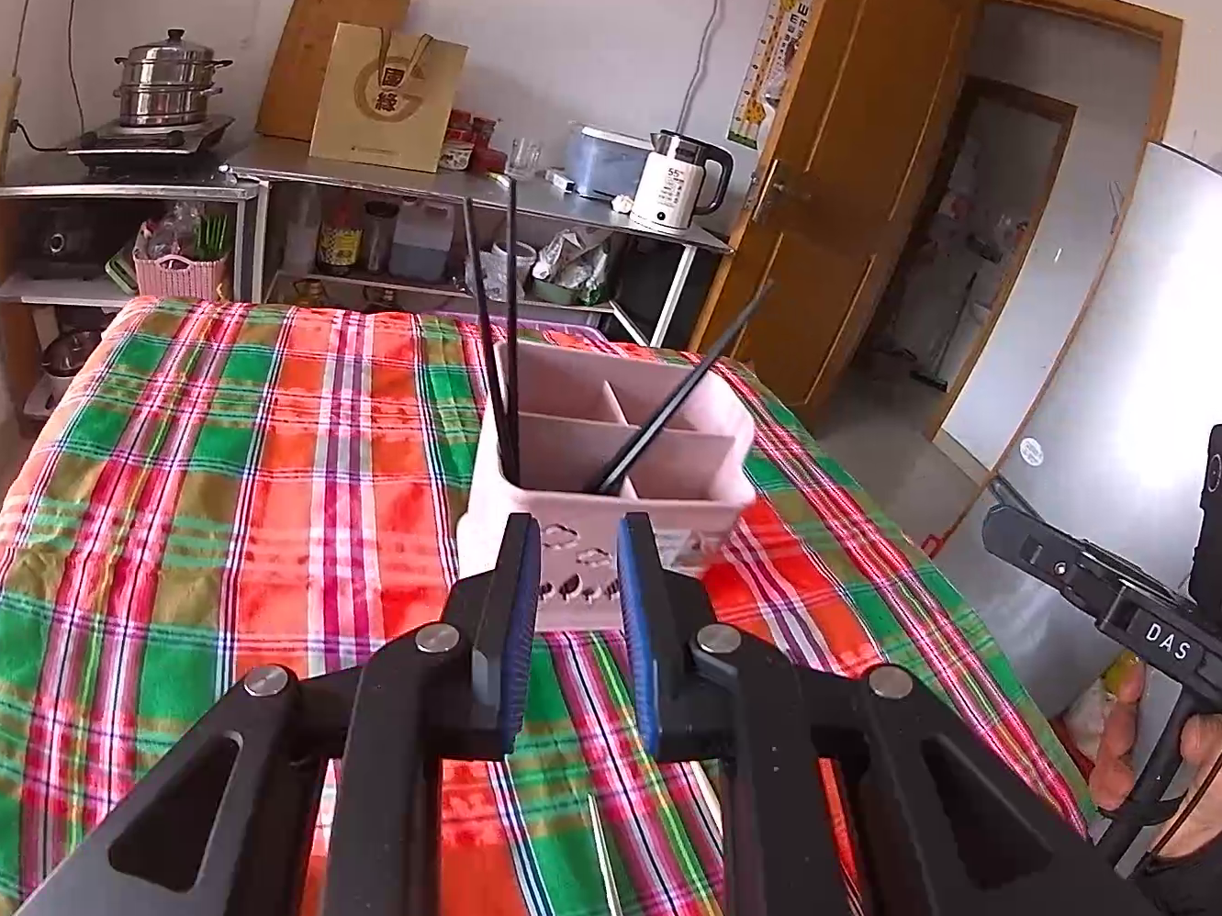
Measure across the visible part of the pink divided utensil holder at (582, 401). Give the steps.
Real size ≈ 17.1 cm
Opposite edges: (588, 629), (629, 358)
Size in the image = √((629 − 588)² + (629 − 358)²) = 274 px
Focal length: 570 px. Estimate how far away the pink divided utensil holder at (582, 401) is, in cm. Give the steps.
Distance = focal length × real size ÷ size in the image = 570 × 17.1 ÷ 274 = 35.6 cm
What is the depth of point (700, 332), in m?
1.558
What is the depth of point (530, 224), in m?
1.606
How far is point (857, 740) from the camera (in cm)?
5.9
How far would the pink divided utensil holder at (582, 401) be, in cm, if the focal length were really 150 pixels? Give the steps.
Distance = focal length × real size ÷ size in the image = 150 × 17.1 ÷ 274 = 9.4 cm
